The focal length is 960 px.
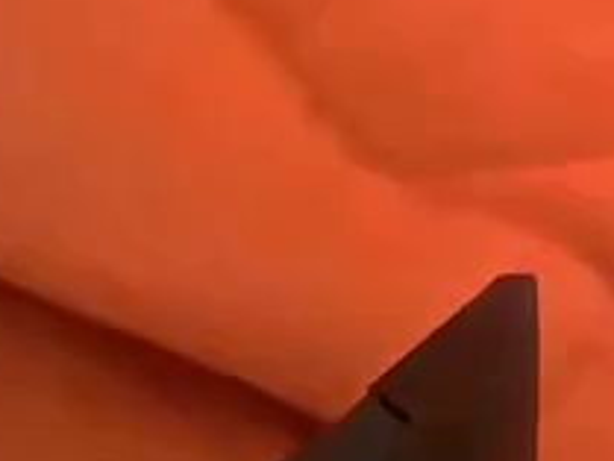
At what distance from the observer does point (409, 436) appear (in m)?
0.069

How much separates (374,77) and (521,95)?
0.028 m

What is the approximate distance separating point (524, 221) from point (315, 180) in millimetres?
40

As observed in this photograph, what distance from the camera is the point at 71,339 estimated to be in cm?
18.2

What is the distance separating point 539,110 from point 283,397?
0.071 metres

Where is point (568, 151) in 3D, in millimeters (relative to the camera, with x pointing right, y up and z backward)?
(50, 15, -177)

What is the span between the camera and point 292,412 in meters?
0.178

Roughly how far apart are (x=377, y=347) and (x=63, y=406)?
5.5 centimetres

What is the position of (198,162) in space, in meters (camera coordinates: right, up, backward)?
(-0.018, 0.013, -0.180)

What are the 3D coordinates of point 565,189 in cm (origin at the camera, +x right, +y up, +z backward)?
(4.9, 0.8, -17.6)

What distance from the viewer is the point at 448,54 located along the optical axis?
17.8cm

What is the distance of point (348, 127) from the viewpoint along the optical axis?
0.593ft

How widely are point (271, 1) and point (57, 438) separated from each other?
86 mm

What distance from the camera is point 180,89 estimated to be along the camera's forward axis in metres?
0.181

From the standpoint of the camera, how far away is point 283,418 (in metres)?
0.178

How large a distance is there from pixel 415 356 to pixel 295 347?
3.68 inches

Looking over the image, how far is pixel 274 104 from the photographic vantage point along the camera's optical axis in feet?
0.595

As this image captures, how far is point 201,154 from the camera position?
180 mm
